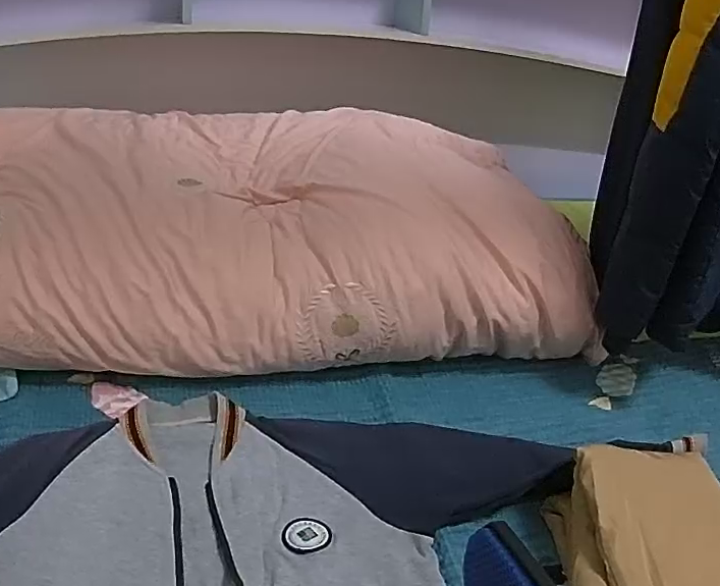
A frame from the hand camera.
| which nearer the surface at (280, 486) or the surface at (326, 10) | the surface at (280, 486) |
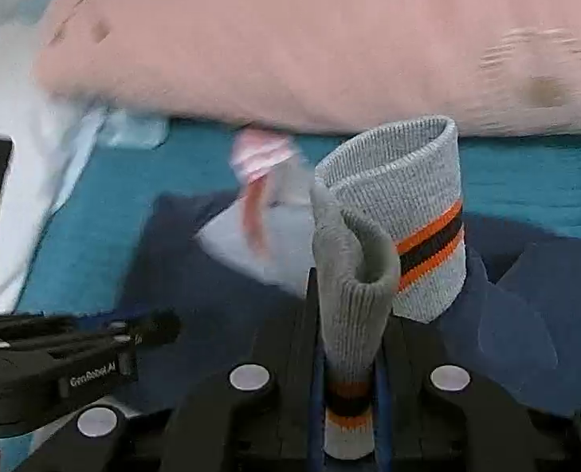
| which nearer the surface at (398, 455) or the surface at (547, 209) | the surface at (398, 455) |
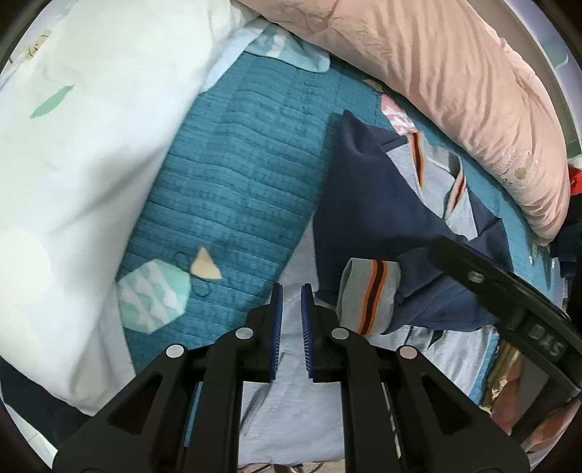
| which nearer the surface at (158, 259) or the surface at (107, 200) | the surface at (107, 200) |
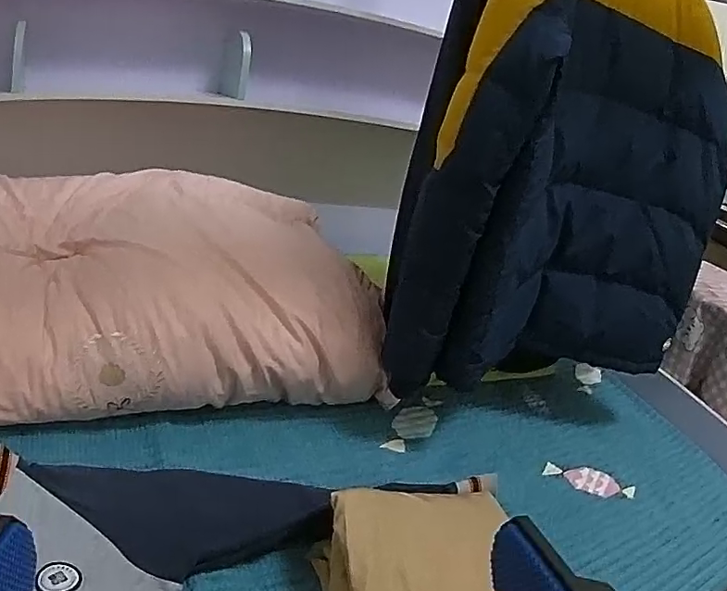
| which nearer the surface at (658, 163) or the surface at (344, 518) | the surface at (344, 518) |
